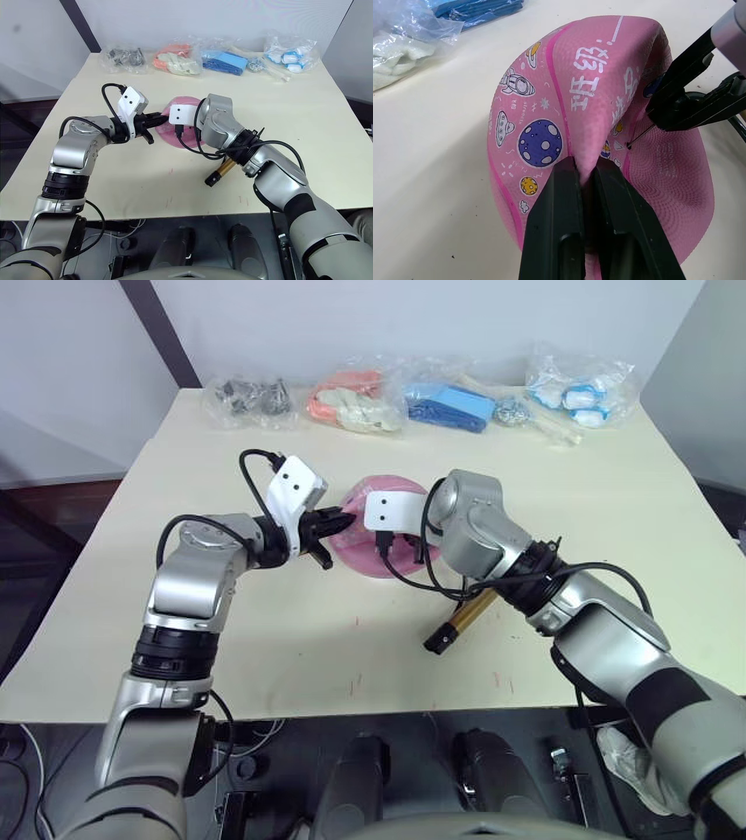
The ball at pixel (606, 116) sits eight centimetres from the camera.
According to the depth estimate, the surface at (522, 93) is thirteen centimetres from the camera.
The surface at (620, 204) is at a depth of six centimetres.
